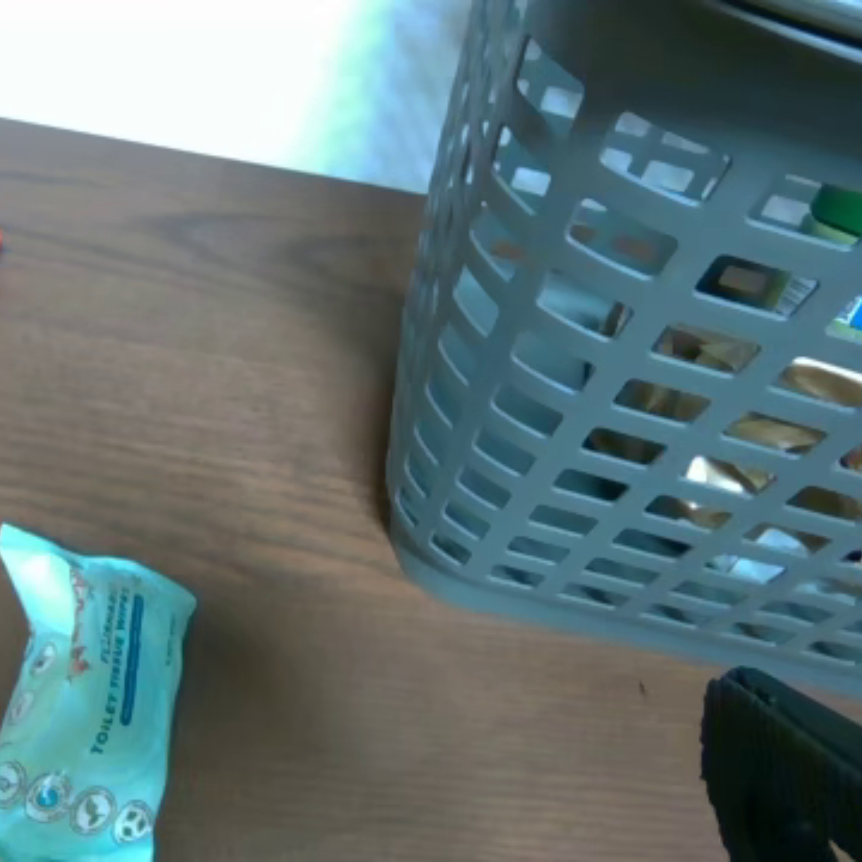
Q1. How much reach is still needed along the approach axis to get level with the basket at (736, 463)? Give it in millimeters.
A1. About 145 mm.

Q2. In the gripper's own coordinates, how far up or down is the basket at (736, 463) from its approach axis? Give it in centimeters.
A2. For the arm to point straight at the basket at (736, 463), its up/down shift in the end effector's frame is 4.4 cm down.

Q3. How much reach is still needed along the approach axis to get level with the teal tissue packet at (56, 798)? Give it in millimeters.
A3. About 92 mm.

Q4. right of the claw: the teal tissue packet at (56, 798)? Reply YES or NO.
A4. NO.

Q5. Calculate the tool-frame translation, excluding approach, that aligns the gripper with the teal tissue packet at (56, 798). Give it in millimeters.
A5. It's 82 mm to the left and 133 mm down in the gripper's frame.

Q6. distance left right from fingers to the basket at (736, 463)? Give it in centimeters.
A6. Roughly 13.0 cm to the right.

